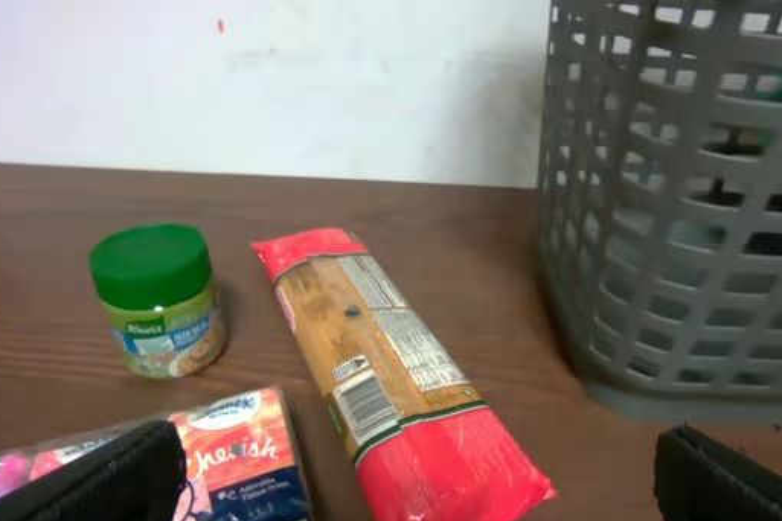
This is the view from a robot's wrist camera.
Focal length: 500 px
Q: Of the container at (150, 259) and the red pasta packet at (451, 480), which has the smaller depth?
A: the red pasta packet
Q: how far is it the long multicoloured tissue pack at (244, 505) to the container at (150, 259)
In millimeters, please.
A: roughly 162mm
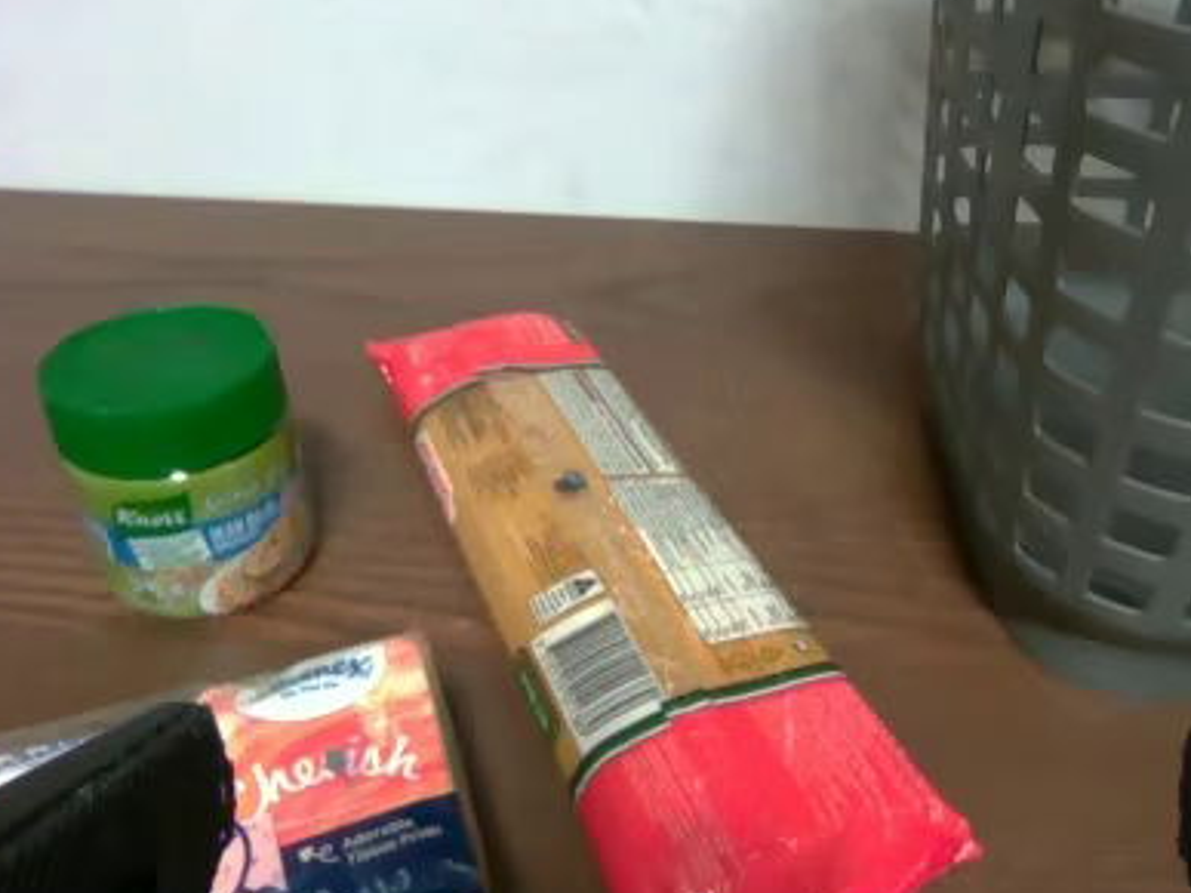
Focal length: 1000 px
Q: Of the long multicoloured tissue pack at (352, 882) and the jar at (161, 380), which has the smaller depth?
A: the long multicoloured tissue pack
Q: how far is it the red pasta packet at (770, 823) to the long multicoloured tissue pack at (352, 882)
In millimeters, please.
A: roughly 95mm
